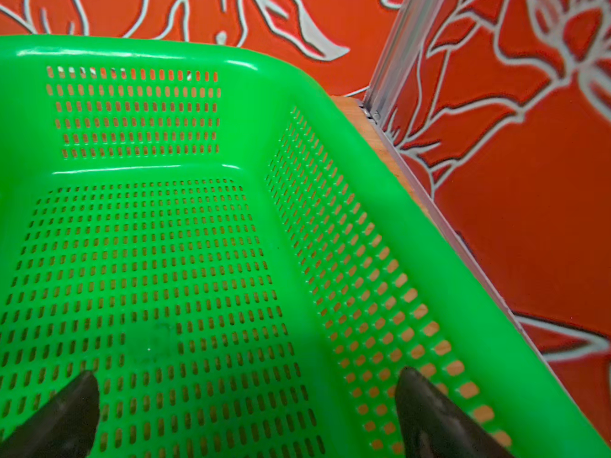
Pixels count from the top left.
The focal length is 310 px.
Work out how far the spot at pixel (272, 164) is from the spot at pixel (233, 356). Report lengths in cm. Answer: approximately 16.5 cm
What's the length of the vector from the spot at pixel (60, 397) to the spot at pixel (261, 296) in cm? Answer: approximately 17.2 cm
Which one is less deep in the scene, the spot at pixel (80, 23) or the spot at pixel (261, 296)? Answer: the spot at pixel (261, 296)
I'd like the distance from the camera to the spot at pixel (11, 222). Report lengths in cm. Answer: approximately 20.7 cm
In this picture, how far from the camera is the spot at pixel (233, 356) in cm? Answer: approximately 21.1 cm
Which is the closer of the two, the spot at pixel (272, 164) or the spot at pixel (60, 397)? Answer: the spot at pixel (60, 397)
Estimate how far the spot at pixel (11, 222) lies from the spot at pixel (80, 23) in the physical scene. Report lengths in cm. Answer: approximately 26.7 cm
